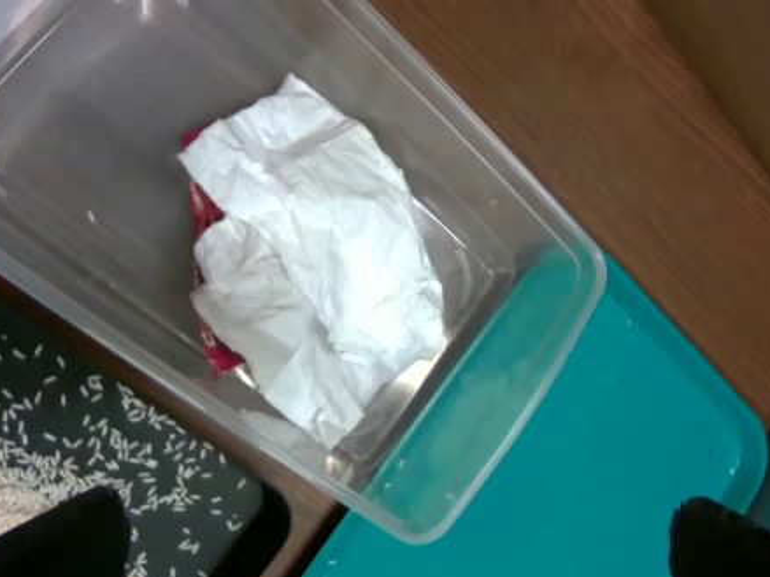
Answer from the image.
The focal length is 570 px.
Measured from the fingertips, the teal serving tray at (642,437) is forty-two centimetres away.
